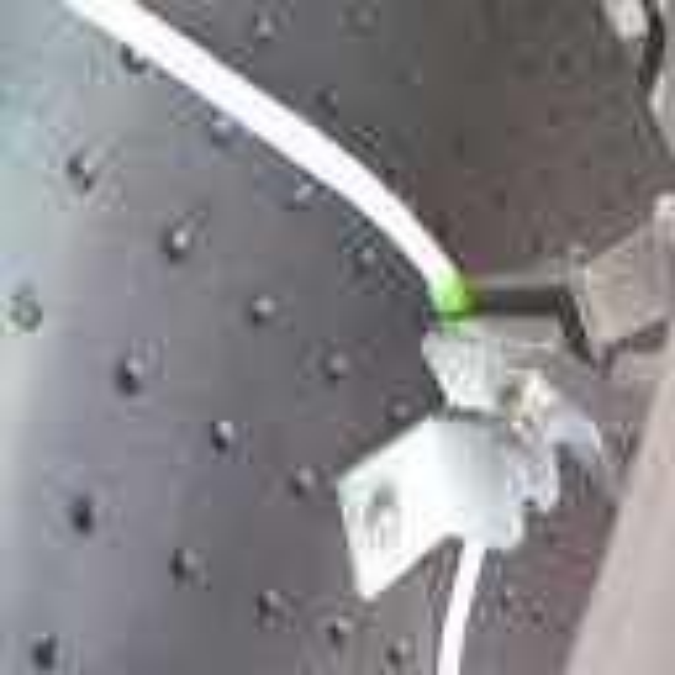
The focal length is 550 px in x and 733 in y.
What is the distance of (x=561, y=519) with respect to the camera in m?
0.211

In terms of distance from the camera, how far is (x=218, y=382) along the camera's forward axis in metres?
0.125

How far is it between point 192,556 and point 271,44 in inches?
3.82

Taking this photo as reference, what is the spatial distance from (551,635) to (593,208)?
5.64 inches

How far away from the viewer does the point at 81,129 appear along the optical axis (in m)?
0.107

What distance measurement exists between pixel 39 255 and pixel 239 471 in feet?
0.191

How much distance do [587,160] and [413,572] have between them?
0.164 meters

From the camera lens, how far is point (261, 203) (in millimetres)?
133

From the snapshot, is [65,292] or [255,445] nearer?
[65,292]

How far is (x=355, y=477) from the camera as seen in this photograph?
0.145 meters

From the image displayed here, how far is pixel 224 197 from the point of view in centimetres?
12.7

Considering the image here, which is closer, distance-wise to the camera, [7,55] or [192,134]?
[7,55]

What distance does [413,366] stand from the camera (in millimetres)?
162

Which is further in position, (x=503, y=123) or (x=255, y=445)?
(x=503, y=123)

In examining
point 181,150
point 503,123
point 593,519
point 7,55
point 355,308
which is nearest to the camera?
point 7,55

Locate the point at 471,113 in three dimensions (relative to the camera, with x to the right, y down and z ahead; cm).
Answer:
(4.8, -5.8, 18.3)

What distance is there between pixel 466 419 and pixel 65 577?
0.109 m

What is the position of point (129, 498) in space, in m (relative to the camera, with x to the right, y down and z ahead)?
(-0.044, 0.026, 0.111)

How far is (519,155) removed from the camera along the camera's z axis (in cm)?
19.9

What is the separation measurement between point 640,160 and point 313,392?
9.37 inches

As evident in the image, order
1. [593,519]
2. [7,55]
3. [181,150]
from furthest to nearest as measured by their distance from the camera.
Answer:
[593,519] → [181,150] → [7,55]

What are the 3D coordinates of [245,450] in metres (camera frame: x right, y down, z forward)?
(-0.021, 0.020, 0.129)

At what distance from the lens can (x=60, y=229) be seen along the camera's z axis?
0.104m
